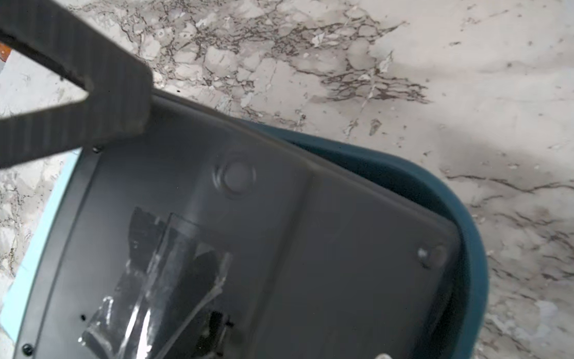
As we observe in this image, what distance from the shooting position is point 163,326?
10.8 centimetres

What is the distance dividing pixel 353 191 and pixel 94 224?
0.308 ft

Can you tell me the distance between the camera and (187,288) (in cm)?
11.0

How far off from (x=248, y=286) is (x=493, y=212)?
0.152m

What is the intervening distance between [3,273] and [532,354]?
1.475 feet

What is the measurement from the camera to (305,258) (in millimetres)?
124

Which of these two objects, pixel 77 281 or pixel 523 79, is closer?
pixel 77 281

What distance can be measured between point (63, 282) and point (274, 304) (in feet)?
0.264

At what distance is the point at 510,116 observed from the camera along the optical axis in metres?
0.223

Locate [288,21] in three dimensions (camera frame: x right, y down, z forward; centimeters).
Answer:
(-0.2, -11.7, 29.2)

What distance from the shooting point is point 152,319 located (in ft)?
0.353

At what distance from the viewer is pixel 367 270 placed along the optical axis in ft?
0.443

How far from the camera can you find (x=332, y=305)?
5.14 inches

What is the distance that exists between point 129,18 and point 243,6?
0.487ft

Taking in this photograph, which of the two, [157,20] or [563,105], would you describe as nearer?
[563,105]

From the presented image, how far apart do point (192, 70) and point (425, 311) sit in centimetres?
26.0

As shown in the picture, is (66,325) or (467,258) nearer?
(66,325)

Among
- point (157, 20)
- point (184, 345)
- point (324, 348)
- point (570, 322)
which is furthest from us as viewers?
point (157, 20)

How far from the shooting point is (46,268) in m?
0.118

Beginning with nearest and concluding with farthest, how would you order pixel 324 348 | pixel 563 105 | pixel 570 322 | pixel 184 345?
pixel 184 345
pixel 324 348
pixel 570 322
pixel 563 105

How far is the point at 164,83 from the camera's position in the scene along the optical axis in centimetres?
32.0

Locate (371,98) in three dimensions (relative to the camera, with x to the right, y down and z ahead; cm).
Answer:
(5.2, -4.9, 25.1)

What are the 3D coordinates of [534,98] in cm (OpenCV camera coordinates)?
(12.7, -3.9, 22.2)
